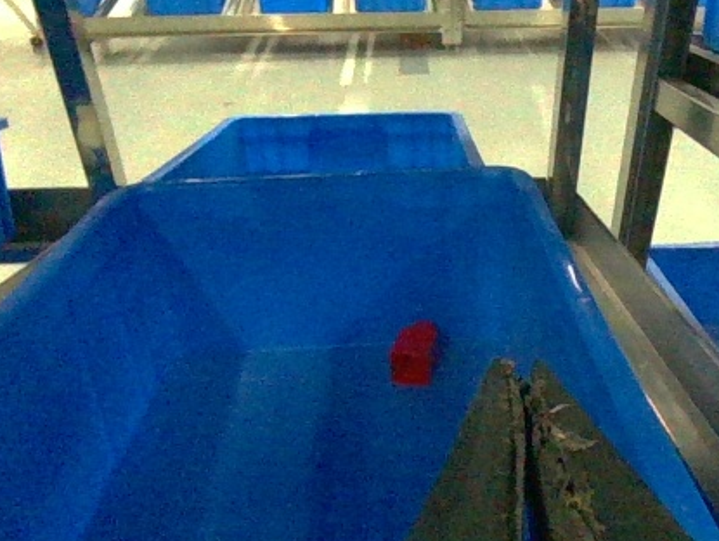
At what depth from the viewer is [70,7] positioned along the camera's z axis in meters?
0.90

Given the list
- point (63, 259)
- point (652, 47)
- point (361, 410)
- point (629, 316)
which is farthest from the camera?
point (652, 47)

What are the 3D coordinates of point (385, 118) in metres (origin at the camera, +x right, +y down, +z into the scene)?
(0.038, -0.219, 1.005)

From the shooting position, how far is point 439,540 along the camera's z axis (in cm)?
6.8

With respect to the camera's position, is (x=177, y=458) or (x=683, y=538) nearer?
(x=683, y=538)

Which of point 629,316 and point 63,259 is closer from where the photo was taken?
point 63,259

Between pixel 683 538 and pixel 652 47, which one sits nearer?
pixel 683 538

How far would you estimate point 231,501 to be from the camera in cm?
49.3

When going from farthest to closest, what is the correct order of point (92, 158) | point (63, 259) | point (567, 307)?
point (92, 158) > point (63, 259) > point (567, 307)

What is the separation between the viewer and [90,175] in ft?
3.37

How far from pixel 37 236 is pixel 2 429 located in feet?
2.47

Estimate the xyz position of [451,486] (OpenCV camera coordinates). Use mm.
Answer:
(10, 23, 74)

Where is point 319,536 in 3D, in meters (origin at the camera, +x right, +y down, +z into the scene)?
(-0.025, 0.171, 0.460)

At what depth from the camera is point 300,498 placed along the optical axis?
491mm

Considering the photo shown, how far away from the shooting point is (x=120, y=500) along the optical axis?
1.617 feet

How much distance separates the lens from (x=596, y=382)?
317 mm

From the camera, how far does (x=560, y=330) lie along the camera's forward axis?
1.283ft

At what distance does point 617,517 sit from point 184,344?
584 mm

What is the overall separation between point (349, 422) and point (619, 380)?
0.952 ft

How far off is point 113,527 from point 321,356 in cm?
21.7

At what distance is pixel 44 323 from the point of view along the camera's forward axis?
43.4cm

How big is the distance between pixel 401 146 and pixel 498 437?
945 millimetres

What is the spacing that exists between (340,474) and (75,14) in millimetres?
709
